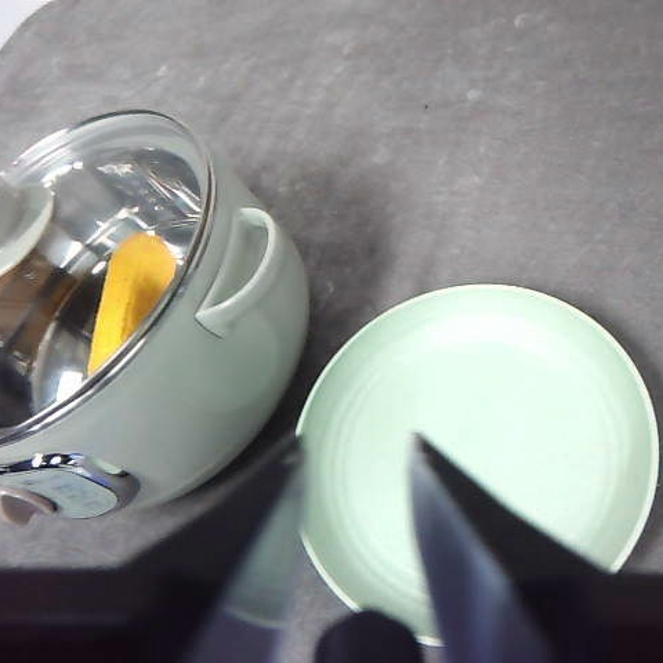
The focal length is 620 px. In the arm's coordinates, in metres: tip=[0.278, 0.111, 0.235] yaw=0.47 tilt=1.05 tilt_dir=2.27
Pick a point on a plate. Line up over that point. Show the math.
Plate: at (503, 373)
Going straight down, the gripper lands at: (515, 640)
Error right in the picture ≈ 0.015 m
Error up in the picture ≈ 0.139 m
Picture right, in the arm's axes = (cos(yaw), sin(yaw)) = (cos(0.47), sin(0.47)) = (0.892, 0.453)
Picture up, in the arm's axes = (-sin(yaw), cos(yaw)) = (-0.453, 0.892)
Move = error right * picture right + error up * picture up = 0.015 * (0.892, 0.453) + 0.139 * (-0.453, 0.892) = (-0.050, 0.131) m
New position = tip + move = (0.278, 0.111) + (-0.050, 0.131) = (0.228, 0.242) m
Length of the move = sqrt((-0.050)^2 + 0.131^2) = 0.140 m
Lined up before moving (within 0.02 m)? 0.140 >= 0.02, so no
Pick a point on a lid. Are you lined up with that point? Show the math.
Lid: at (61, 254)
Going straight down, the gripper lands at: (515, 640)
Error right in the picture ≈ -0.285 m
Error up in the picture ≈ 0.259 m
Picture right, in the arm's axes = (cos(yaw), sin(yaw)) = (cos(0.47), sin(0.47)) = (0.892, 0.453)
Picture up, in the arm's axes = (-sin(yaw), cos(yaw)) = (-0.453, 0.892)
Move = error right * picture right + error up * picture up = -0.285 * (0.892, 0.453) + 0.259 * (-0.453, 0.892) = (-0.372, 0.102) m
New position = tip + move = (0.278, 0.111) + (-0.372, 0.102) = (-0.094, 0.213) m
Length of the move = sqrt((-0.372)^2 + 0.102^2) = 0.386 m
Lined up (within 0.02 m)? 0.386 >= 0.02, so no
